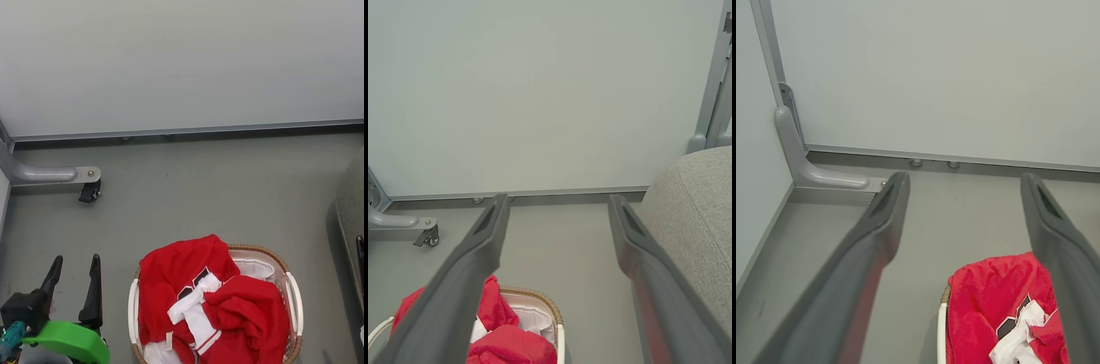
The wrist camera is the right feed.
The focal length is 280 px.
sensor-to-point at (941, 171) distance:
811 mm
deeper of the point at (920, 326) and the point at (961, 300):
the point at (920, 326)
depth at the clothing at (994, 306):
414 mm
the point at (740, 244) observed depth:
464 mm
